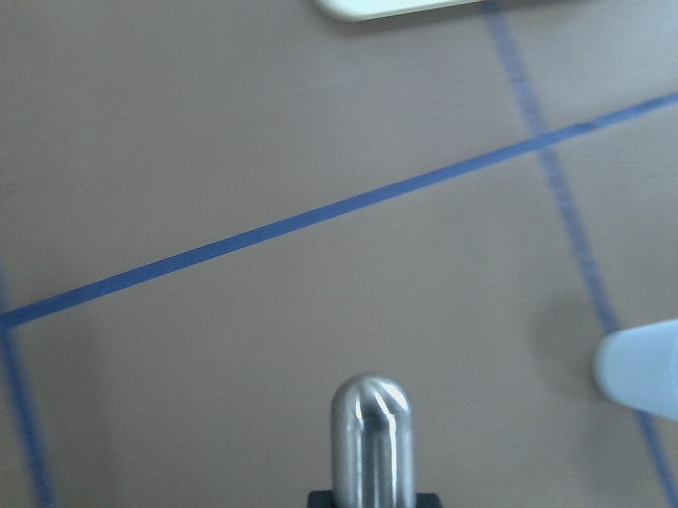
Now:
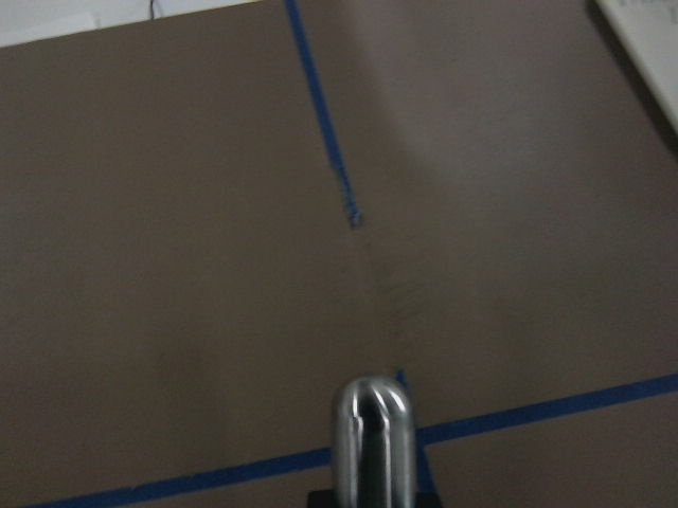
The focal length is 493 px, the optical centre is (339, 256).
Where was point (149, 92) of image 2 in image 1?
out of view
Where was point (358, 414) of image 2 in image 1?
moved
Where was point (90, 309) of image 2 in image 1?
out of view
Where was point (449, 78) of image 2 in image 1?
out of view
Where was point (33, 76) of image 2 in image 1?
out of view
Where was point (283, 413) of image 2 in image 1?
out of view
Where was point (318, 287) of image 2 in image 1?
out of view
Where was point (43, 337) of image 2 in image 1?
out of view
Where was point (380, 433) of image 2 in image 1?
moved
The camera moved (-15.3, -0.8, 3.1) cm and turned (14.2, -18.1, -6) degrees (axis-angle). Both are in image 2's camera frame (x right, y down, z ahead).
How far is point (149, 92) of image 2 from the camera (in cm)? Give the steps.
In image 1: out of view, so can't triangulate
Depth by eye ~ 40.8 cm
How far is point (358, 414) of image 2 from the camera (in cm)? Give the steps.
In image 1: it moved, so can't triangulate
Depth by eye ~ 13.5 cm
